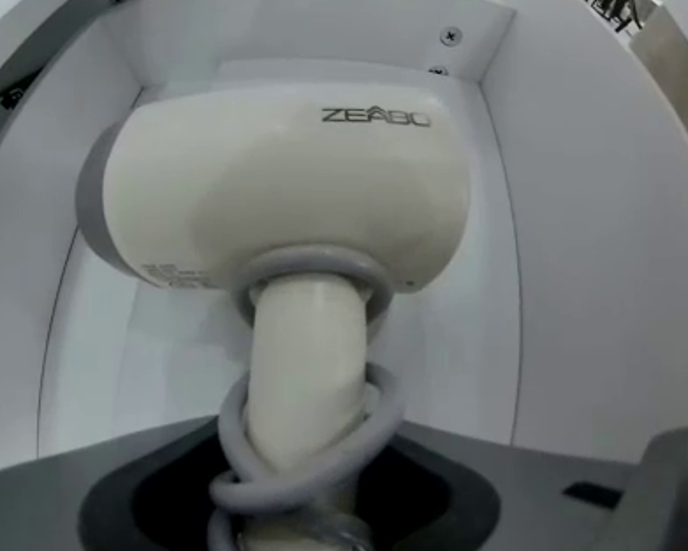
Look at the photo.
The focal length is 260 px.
(1) Looking at this photo, what's the depth of the hair dryer @ (282, 194)?
Solution: around 6.9cm
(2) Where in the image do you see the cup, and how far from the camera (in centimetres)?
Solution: no cup in view
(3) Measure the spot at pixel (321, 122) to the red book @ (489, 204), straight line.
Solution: can't see any red book
